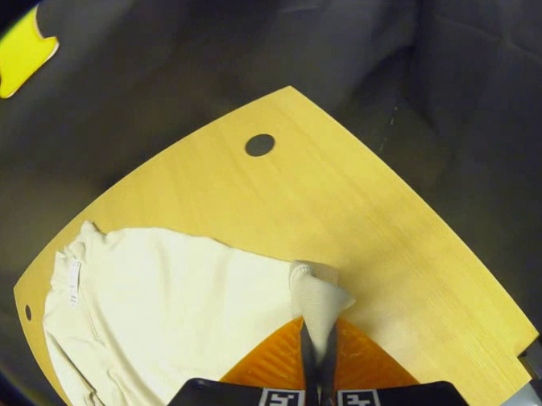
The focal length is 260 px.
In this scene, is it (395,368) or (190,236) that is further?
(190,236)

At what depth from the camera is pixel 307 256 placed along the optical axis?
33.4 centimetres

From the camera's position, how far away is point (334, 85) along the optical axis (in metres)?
0.597

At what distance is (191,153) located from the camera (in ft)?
1.681

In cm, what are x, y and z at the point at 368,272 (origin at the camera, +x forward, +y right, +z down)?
(29.7, 12.1, 10.0)

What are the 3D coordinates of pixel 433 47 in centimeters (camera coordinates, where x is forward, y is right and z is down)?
(43.8, 37.7, -46.1)

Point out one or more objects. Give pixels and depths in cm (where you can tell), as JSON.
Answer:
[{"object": "garment", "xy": [167, 311], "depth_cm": 32.6}, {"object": "dark clamp", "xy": [539, 355]}, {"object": "table", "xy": [336, 190], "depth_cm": 37.5}]

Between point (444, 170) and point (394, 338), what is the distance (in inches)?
26.61

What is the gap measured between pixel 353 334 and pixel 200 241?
30.1 cm

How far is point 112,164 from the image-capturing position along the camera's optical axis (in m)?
0.516

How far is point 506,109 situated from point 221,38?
62.5cm

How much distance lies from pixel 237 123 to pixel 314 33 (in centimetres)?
29.1

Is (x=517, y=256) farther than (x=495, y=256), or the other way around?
(x=495, y=256)

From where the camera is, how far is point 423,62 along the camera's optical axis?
0.505 m

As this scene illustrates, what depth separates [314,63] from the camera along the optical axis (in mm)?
522

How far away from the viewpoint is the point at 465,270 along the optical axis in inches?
9.98

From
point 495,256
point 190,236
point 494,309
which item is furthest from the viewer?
point 495,256

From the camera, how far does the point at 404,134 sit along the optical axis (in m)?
0.785
